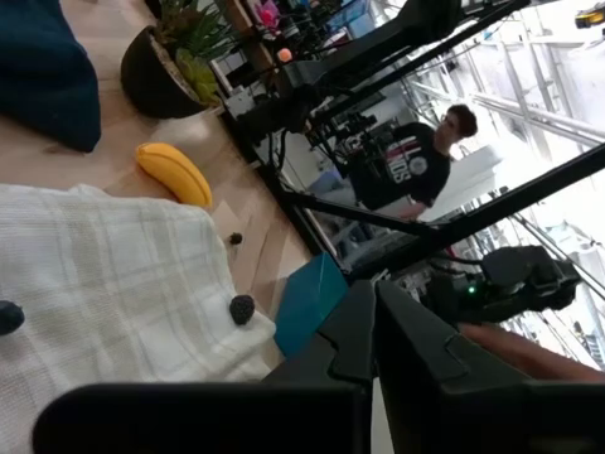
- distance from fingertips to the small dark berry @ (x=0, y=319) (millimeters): 167
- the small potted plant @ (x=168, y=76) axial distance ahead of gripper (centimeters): 36.3
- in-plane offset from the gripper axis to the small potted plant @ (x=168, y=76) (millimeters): left 196 and up 63
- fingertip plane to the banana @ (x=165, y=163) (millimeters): 304
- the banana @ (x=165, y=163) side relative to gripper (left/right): left
